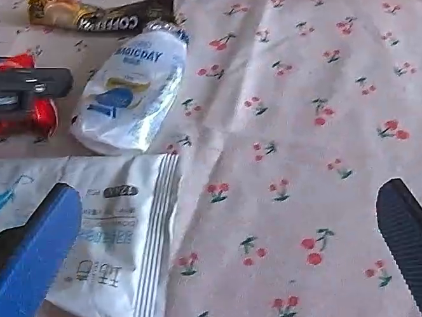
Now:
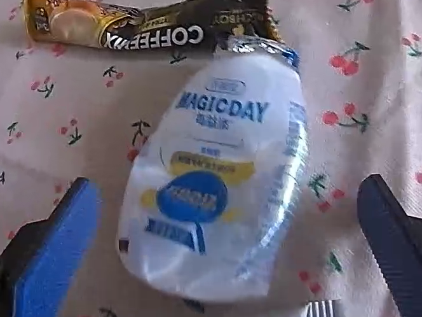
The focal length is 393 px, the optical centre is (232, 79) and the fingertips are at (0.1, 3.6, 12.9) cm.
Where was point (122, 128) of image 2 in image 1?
[83, 72]
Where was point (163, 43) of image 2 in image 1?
[114, 27]
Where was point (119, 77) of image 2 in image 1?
[85, 47]
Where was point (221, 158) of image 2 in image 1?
[133, 81]
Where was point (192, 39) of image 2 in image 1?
[131, 25]
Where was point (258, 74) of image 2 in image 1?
[159, 39]
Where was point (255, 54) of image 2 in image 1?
[160, 30]
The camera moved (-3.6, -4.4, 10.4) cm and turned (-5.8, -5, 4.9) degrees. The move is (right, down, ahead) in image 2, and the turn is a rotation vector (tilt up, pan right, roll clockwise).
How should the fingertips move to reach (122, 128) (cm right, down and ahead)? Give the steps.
Same point in image 1: (83, 72)
Lens distortion: small
Corrected for the turn = (83, 72) rotated by (5.8, 5, -4.9) degrees = (119, 44)
Parallax in y = 44 - 128 = -84 px
Pixels from centre = 44 - 79 = -35 px
Depth = (focal length * move down - pixels from centre * move ahead) / parallax = (393 * (-4.4) - (-35) * 10.4) / (-84) = (-1729.2 - (-364)) / (-84) = -1365.2 / (-84) = 16.3 cm
Right of the camera ~ -4.7 cm
Down from the camera ~ 2.1 cm
From the fingertips = (right, down, depth) - fingertips = (-4.7, 2.1, 16.3) - (0.1, 3.6, 12.9) = (-4.8, -1.5, 3.4) cm
If I closed now, would that point be between the fingertips? no
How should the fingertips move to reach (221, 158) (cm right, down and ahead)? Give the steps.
Same point in image 1: (133, 81)
Lens distortion: small
Corrected for the turn = (133, 81) rotated by (5.8, 5, -4.9) degrees = (167, 48)
Parallax in y = 48 - 158 = -110 px
Pixels from centre = 48 - 79 = -31 px
Depth = (focal length * move down - pixels from centre * move ahead) / parallax = (393 * (-4.4) - (-31) * 10.4) / (-110) = (-1729.2 - (-322.4)) / (-110) = -1406.8 / (-110) = 12.8 cm
Right of the camera = (x - centre x) * depth / focal length = (221 - 232) * 12.8 / 393 = -0.4 cm
Down from the camera = (y - centre y) * depth / focal length = (158 - 79) * 12.8 / 393 = 2.6 cm
From the fingertips = (right, down, depth) - fingertips = (-0.4, 2.6, 12.8) - (0.1, 3.6, 12.9) = (-0.5, -1.0, -0.1) cm
If I closed now, would that point be between the fingertips? maybe
